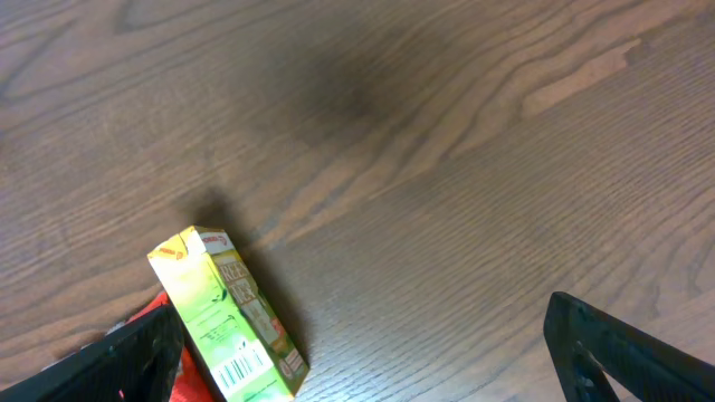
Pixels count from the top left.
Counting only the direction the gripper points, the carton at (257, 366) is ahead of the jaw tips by 9.1 cm.
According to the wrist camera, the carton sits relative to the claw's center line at 12.0 cm down.
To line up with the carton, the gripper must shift left.
